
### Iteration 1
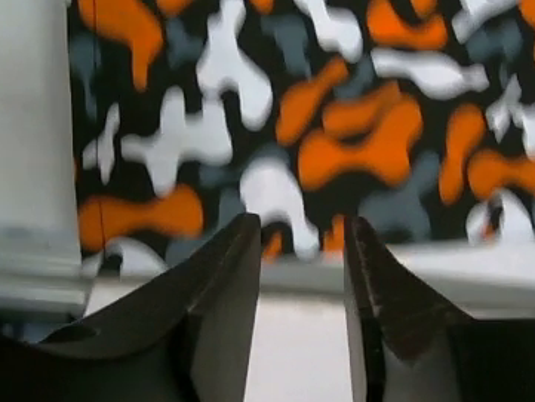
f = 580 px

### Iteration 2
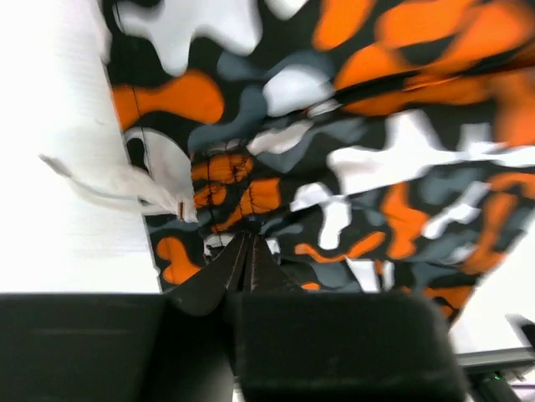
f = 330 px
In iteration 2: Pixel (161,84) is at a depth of 13 cm.
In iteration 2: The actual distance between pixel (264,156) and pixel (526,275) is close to 35 cm.
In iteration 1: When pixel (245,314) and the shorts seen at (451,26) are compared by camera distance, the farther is the shorts seen at (451,26).
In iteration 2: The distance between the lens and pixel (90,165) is 16 cm.
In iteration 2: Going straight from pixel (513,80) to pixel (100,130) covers 19 cm.
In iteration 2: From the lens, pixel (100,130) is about 15 cm away.
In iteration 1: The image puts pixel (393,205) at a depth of 32 cm.
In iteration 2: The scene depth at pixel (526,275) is 34 cm.
